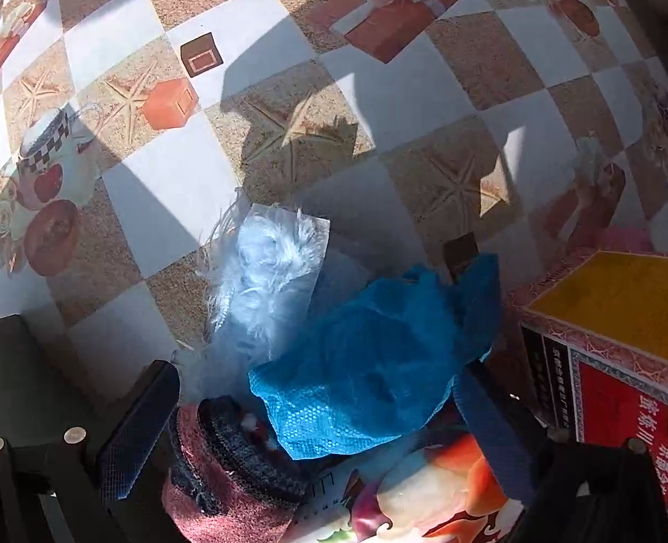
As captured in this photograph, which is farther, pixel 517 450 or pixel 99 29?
pixel 99 29

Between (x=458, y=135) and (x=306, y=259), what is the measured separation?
10.8cm

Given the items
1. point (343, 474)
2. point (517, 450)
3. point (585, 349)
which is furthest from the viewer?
point (343, 474)

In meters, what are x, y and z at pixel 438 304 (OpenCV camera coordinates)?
(0.033, 0.010, 0.101)

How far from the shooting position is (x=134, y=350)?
15.0cm

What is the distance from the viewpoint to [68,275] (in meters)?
0.142

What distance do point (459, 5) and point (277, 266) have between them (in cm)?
19.7

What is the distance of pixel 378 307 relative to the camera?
104 millimetres

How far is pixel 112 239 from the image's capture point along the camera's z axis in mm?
143

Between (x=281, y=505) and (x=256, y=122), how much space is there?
0.543ft

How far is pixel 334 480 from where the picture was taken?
0.123m

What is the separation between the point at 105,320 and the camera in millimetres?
147

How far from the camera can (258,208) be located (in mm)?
126

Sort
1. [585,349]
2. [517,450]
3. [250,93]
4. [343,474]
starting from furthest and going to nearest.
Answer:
[250,93]
[343,474]
[585,349]
[517,450]

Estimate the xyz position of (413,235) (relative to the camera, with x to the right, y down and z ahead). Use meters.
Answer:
(0.039, -0.017, 0.157)

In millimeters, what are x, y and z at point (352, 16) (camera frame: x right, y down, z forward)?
(13, -140, 145)

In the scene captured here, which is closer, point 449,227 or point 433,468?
point 433,468

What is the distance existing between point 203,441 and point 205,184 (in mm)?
112

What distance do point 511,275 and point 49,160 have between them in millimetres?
274

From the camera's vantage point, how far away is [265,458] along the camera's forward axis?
100 millimetres

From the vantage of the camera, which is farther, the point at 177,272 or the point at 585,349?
the point at 177,272

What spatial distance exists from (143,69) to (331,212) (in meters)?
0.133

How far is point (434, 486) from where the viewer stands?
4.01 inches
